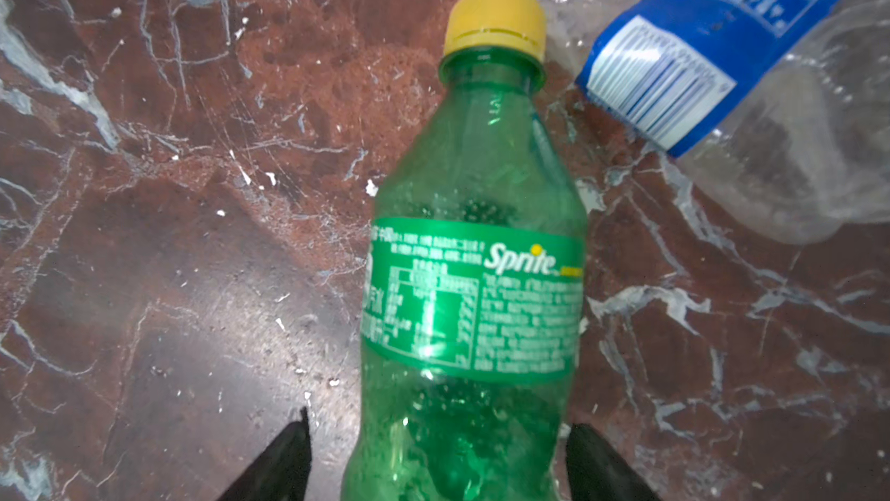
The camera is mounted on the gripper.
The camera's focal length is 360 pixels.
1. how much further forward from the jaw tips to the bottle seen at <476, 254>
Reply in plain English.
The bottle seen at <476, 254> lies ahead of the gripper tips, along the gripper axis, by 0.6 cm.
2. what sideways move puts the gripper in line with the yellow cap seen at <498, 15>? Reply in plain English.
Measured sideways from the fingers, the position of the yellow cap seen at <498, 15> is 1.9 cm to the right.
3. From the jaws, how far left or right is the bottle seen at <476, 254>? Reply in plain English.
Taken left-right from the claw, the bottle seen at <476, 254> is located 1.0 cm to the right.
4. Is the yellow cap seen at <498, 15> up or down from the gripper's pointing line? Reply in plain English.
For pointing at the yellow cap seen at <498, 15>, the required vertical shift in the tool frame is up.
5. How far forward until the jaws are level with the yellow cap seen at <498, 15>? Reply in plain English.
The approach depth from the fingertips to the yellow cap seen at <498, 15> is about 4.9 cm.
